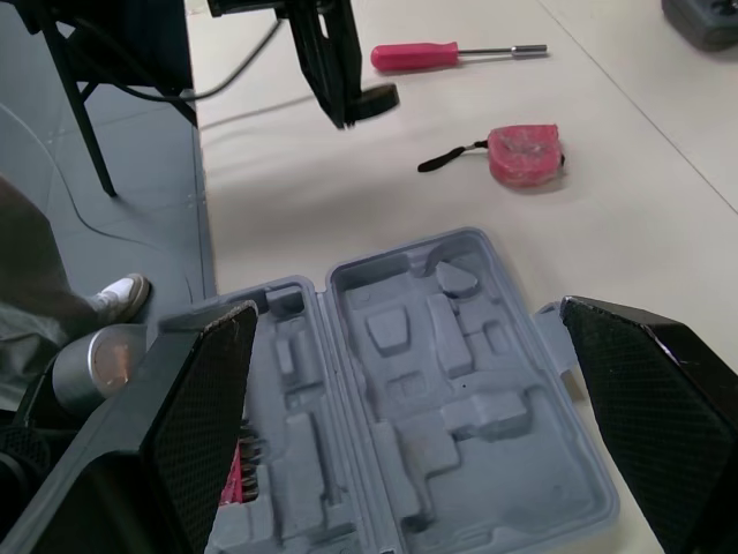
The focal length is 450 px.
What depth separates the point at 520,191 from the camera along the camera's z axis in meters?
0.361

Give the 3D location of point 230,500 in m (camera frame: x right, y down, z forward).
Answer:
(-0.078, 0.125, 0.249)

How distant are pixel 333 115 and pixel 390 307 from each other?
0.426 ft

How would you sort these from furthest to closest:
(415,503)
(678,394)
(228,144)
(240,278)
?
(228,144) → (240,278) → (415,503) → (678,394)

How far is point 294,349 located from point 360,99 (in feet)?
0.535

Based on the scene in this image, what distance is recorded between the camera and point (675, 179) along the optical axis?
35.3 cm

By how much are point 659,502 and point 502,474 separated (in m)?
0.201

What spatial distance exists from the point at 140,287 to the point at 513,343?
1101mm

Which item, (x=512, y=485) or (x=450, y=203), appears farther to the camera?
(x=450, y=203)

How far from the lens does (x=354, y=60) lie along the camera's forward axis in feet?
0.855

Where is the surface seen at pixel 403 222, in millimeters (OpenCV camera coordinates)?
(25, -42, 358)

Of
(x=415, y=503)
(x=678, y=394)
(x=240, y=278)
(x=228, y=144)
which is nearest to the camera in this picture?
(x=678, y=394)

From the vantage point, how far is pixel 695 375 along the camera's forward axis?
64 mm

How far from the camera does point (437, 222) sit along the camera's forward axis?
355 mm

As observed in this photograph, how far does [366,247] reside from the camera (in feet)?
1.145

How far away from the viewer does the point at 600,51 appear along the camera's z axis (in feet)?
1.452

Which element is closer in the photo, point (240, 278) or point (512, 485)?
point (512, 485)

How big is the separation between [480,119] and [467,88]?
0.147 feet

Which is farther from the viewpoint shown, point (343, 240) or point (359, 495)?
point (343, 240)

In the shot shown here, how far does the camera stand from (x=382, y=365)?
0.292m

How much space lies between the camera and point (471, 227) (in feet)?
1.069

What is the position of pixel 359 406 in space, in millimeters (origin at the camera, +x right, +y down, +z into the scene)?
(-7, 78, 268)

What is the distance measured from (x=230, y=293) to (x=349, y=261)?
0.312ft
